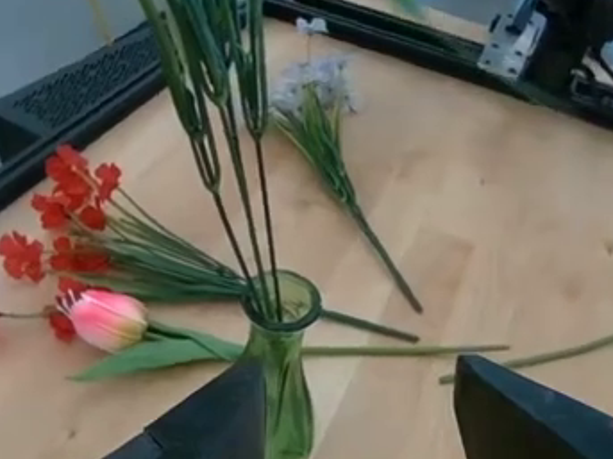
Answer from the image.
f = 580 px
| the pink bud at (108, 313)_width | 0.042 m |
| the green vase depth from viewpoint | 0.269 m |
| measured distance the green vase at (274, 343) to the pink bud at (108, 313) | 0.139 m |
